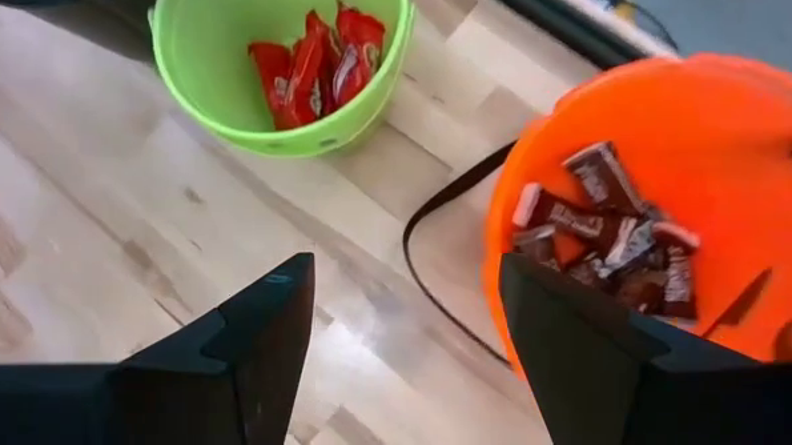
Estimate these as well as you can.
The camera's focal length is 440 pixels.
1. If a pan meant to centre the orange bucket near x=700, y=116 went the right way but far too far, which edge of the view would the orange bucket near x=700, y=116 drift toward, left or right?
left
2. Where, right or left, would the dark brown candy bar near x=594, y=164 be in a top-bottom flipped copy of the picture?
right
